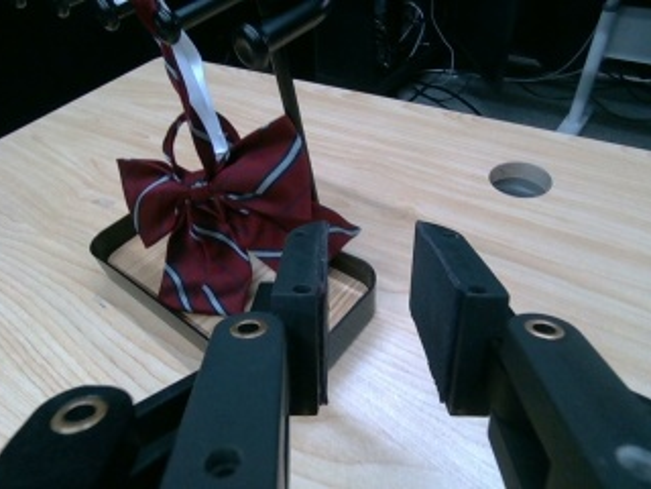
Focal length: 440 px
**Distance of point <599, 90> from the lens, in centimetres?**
164.2 cm

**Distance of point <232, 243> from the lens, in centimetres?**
27.5 cm

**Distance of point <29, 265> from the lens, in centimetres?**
35.9 cm

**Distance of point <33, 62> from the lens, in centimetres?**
102.4 cm

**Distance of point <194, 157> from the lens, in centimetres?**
44.4 cm

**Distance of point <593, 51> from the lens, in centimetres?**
131.0 cm

